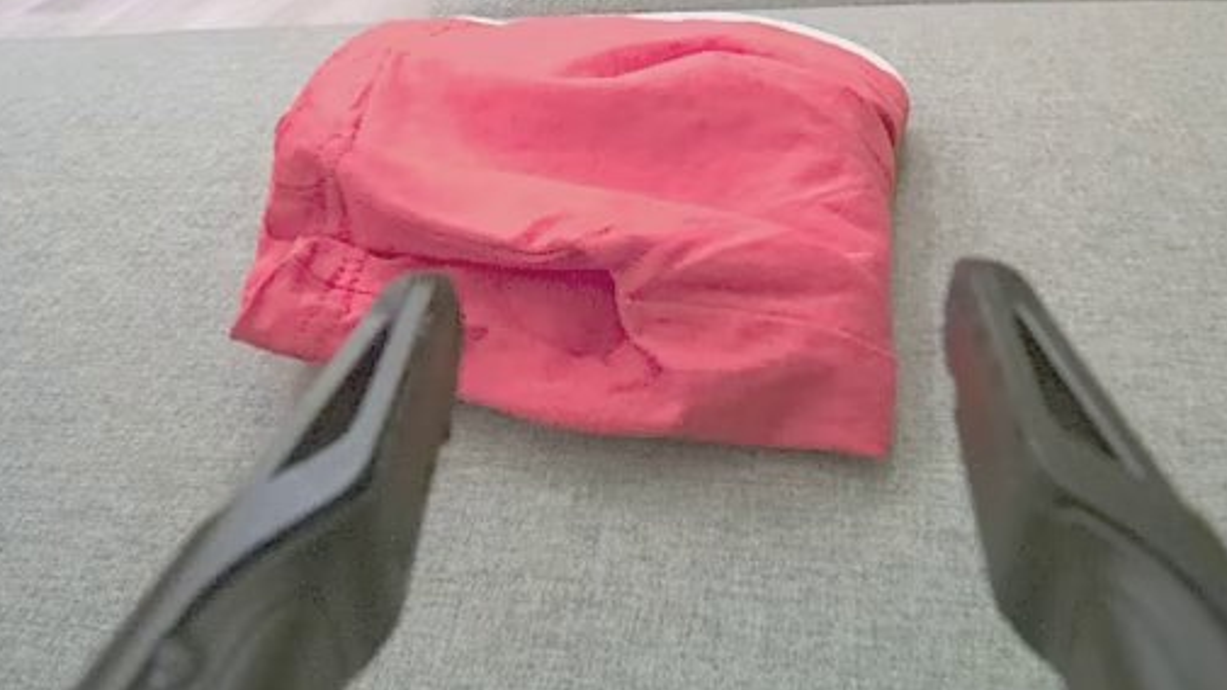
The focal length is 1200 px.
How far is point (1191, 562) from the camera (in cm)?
7.4
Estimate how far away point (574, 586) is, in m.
0.226
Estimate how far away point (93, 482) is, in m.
0.261
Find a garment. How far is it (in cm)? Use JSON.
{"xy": [623, 166], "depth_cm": 28.0}
